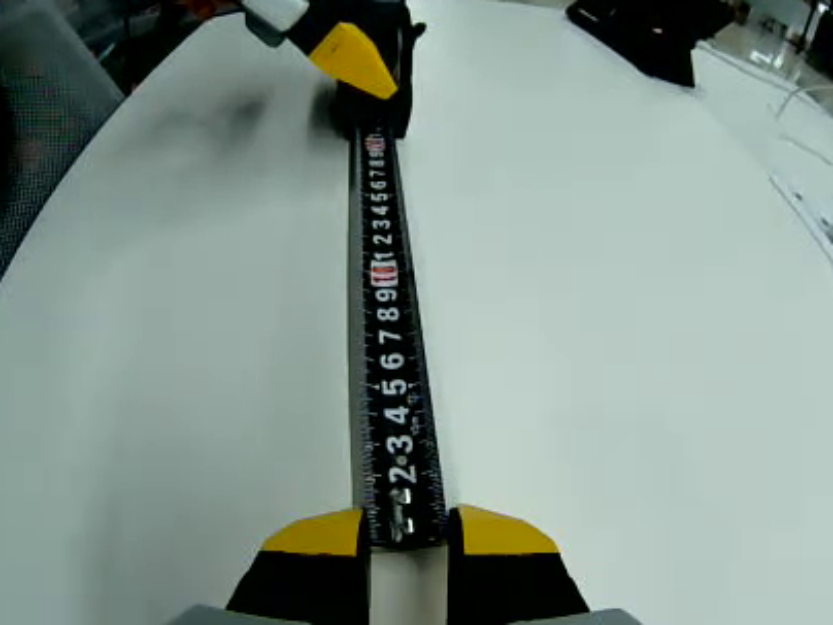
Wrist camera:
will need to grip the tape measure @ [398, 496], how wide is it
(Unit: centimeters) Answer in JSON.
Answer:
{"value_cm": 2.5}
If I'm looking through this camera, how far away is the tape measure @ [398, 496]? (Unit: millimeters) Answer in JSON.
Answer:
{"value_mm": 113}
